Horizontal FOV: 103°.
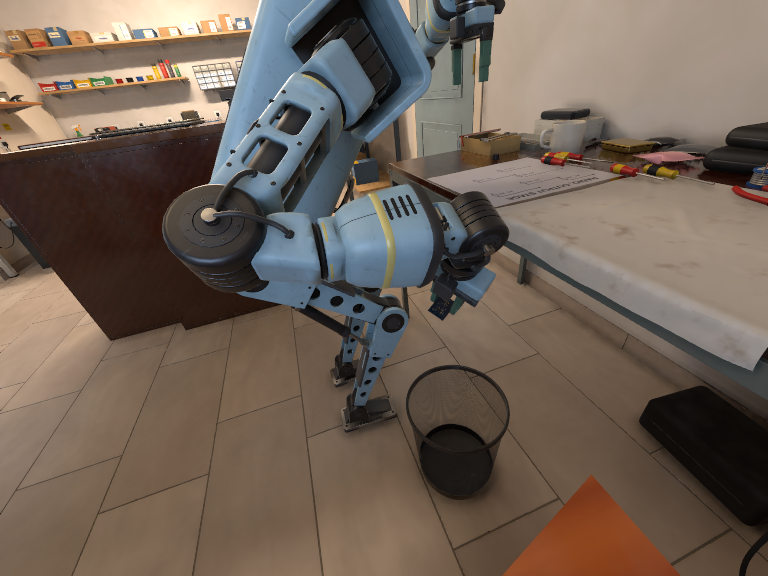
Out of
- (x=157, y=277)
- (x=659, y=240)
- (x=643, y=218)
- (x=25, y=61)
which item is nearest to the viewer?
(x=659, y=240)

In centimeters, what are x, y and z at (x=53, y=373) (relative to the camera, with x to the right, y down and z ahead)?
(-164.6, 42.6, 152.0)

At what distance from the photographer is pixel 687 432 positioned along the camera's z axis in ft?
2.716

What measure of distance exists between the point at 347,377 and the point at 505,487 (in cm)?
65.5

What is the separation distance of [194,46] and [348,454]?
16.777ft

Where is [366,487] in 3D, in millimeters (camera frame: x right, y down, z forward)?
(-52, 596, 913)

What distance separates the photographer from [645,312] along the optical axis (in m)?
0.376

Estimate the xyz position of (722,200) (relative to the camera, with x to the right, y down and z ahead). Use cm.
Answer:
(60.2, -15.6, 54.3)

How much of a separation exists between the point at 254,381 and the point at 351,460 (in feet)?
1.919

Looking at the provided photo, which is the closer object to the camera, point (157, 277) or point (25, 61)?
point (157, 277)

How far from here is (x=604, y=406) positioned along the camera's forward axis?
3.410ft

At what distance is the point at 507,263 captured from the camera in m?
1.802

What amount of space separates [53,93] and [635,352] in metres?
5.852

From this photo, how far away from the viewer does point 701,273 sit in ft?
1.231

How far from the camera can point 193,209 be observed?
30.3cm

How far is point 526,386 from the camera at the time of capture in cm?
114.1

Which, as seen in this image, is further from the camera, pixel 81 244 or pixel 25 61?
pixel 25 61

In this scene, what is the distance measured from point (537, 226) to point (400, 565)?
0.855 m

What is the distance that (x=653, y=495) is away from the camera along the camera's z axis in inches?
32.05

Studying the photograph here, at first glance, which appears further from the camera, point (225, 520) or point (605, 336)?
point (605, 336)

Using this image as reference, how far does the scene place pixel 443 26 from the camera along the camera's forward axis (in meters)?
0.748

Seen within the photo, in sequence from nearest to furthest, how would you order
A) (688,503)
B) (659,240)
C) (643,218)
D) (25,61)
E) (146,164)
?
(659,240)
(643,218)
(688,503)
(146,164)
(25,61)

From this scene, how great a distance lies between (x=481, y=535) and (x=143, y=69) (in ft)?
18.258
